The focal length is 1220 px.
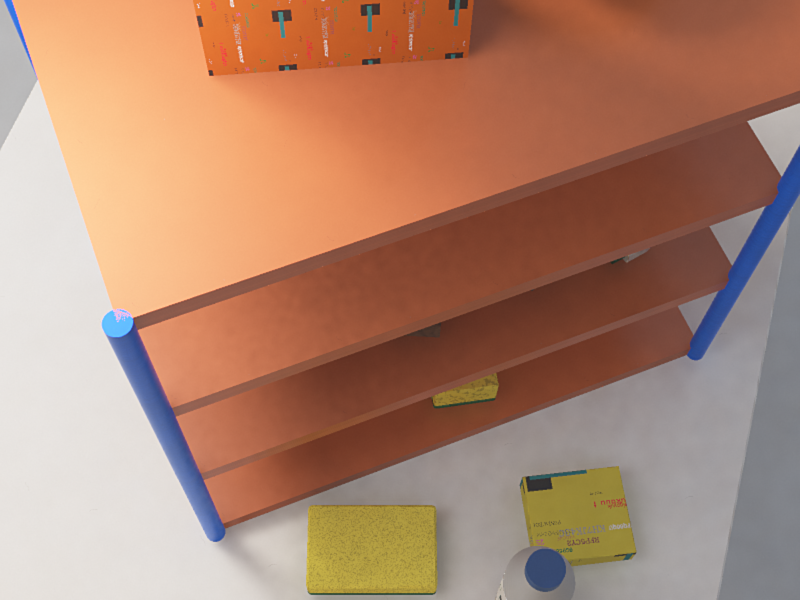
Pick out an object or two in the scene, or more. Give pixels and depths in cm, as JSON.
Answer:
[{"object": "box", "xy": [579, 515], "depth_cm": 104.4}, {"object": "sponge", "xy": [371, 550], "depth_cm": 102.7}]

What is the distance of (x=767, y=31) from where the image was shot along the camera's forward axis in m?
0.762

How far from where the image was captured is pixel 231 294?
691 mm

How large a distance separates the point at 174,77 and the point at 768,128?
0.725 metres

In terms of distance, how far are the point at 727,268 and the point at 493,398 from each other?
0.236 meters

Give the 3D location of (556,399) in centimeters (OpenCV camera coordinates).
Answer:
(14.2, 9.0, 110.3)

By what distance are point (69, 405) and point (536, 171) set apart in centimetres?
57.5

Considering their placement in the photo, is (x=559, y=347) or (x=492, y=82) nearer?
(x=492, y=82)

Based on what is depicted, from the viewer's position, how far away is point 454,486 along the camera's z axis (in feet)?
3.545

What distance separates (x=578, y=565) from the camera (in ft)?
3.443

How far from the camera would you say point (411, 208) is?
2.308 ft

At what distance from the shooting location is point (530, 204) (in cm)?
86.7

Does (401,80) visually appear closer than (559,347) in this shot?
Yes

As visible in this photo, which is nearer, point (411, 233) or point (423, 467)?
point (411, 233)

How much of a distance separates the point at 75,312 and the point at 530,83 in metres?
0.580

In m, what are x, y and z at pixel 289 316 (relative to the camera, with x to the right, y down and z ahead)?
(-0.075, 0.011, 0.826)

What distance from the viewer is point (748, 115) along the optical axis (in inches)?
29.36

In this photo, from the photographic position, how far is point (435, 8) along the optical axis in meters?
0.705
